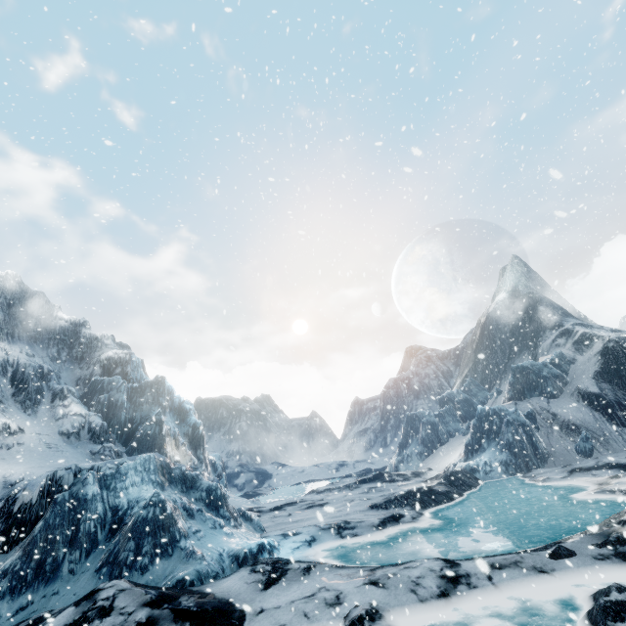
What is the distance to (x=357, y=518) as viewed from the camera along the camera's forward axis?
17.8 m

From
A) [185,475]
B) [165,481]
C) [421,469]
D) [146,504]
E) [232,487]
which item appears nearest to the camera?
[146,504]

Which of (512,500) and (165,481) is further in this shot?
(512,500)

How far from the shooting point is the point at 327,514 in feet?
68.0

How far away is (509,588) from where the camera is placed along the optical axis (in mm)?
8086

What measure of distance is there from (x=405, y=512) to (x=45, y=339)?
41103mm

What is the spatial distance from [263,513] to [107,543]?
1391 centimetres

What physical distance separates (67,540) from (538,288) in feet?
225

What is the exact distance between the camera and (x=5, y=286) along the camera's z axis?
35.4 meters

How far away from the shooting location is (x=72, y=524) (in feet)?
43.6

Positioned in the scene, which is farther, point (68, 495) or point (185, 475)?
point (185, 475)

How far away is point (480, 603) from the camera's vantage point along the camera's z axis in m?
7.72

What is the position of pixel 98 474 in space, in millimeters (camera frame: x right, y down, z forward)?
(-10900, 8218, 15891)

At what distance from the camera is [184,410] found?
36031 millimetres

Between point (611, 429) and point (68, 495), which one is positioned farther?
point (611, 429)

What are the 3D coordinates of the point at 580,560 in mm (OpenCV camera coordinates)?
(7398, 6857, 8656)

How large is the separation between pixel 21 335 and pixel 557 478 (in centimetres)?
5048

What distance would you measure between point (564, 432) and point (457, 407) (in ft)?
61.9

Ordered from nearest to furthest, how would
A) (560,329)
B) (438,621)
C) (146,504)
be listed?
1. (438,621)
2. (146,504)
3. (560,329)

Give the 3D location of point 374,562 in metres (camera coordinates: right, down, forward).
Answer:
(2.35, 9.59, 12.01)

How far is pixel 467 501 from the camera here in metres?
20.0

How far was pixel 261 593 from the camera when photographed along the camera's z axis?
929 centimetres

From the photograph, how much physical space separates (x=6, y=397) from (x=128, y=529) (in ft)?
69.1
